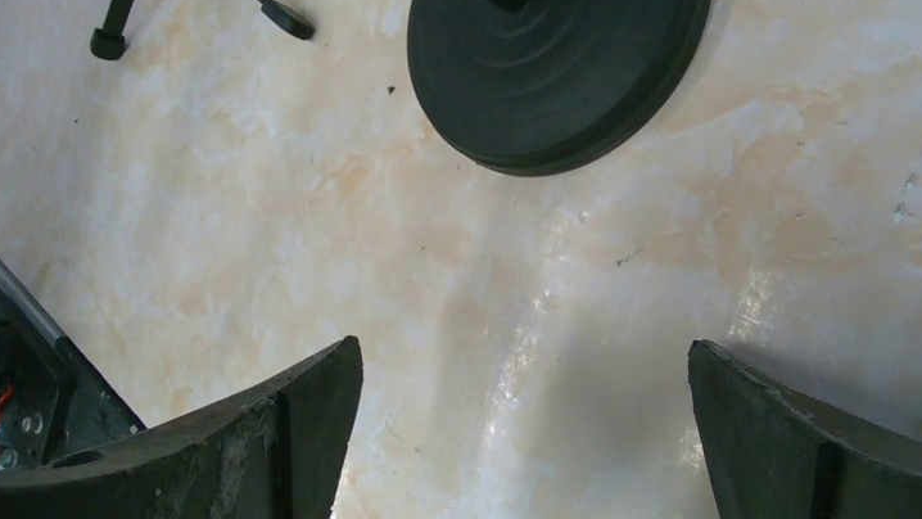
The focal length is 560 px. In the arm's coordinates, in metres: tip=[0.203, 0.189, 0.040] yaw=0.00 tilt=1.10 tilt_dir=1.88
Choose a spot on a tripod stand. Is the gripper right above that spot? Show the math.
Tripod stand: at (105, 44)
Going straight down, the gripper lands at: (579, 353)
Offset right in the image ≈ -0.325 m
Offset up in the image ≈ 0.197 m
Image right, in the arm's axes = (cos(yaw), sin(yaw)) = (cos(0.00), sin(0.00)) = (1.000, 0.000)
Image up, in the arm's axes = (-sin(yaw), cos(yaw)) = (0.000, 1.000)
Move = offset right · image right + offset up · image up = -0.325 · (1.000, 0.000) + 0.197 · (0.000, 1.000) = (-0.325, 0.197) m
Goal = tip + move = (0.203, 0.189) + (-0.325, 0.197) = (-0.122, 0.386) m
Length of the move = √((-0.325)² + 0.197²) = 0.380 m
Lined up (within 0.02 m)? 0.380 ≥ 0.02, so no
